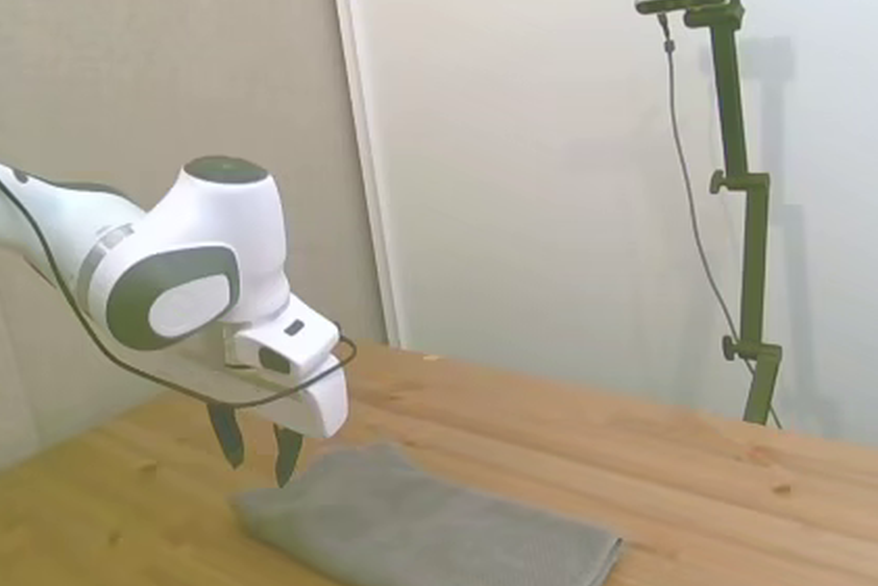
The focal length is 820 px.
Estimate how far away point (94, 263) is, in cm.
62.4
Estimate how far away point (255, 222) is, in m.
0.669
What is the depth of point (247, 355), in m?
0.716
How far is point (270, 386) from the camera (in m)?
0.755
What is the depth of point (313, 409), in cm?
73.3
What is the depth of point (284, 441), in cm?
78.8
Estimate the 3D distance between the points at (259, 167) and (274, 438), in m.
0.276
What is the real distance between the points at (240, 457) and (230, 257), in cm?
29.4
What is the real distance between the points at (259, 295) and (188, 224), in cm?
9.8
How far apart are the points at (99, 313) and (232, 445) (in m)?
0.265
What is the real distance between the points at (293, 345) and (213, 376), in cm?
12.1
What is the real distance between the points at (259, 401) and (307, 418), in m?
0.054
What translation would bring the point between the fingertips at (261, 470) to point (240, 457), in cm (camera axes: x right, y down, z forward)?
-2.3, -1.1, 0.6
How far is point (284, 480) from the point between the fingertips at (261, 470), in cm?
3.8
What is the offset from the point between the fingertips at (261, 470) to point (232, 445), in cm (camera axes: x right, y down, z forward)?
-2.7, -2.9, -1.4
